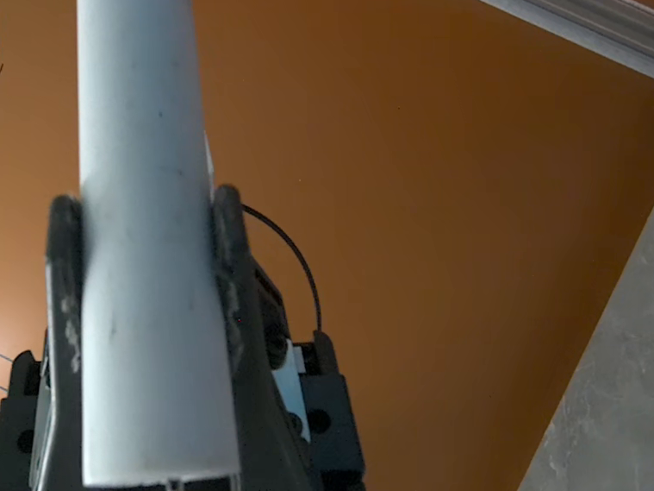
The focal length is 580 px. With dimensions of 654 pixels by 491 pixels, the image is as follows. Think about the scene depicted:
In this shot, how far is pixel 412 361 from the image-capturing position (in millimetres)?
744

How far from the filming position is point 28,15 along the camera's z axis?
0.64 meters

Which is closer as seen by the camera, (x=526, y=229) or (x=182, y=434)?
(x=182, y=434)

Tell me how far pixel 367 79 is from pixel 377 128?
0.179ft

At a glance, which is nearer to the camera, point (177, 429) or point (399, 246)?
point (177, 429)

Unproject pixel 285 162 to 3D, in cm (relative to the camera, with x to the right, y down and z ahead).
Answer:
(-5.5, -9.3, 71.5)

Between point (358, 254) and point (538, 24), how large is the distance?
0.32 metres

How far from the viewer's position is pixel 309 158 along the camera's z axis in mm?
719

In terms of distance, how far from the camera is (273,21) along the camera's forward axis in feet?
2.33

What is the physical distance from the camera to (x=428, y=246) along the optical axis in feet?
2.44

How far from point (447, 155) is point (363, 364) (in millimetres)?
251

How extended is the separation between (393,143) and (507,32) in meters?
0.17

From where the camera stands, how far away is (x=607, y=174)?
2.548 ft

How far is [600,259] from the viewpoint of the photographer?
0.78m

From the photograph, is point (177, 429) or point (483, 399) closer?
point (177, 429)

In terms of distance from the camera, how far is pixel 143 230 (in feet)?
0.29

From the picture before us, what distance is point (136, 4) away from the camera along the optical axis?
10.4cm

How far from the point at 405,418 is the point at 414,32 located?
42.9 cm

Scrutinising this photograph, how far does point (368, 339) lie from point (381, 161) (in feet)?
0.65

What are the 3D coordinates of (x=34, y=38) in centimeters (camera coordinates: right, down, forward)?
(-35.0, -23.5, 64.6)

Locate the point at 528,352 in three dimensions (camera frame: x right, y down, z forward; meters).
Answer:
(0.226, 0.120, 0.765)
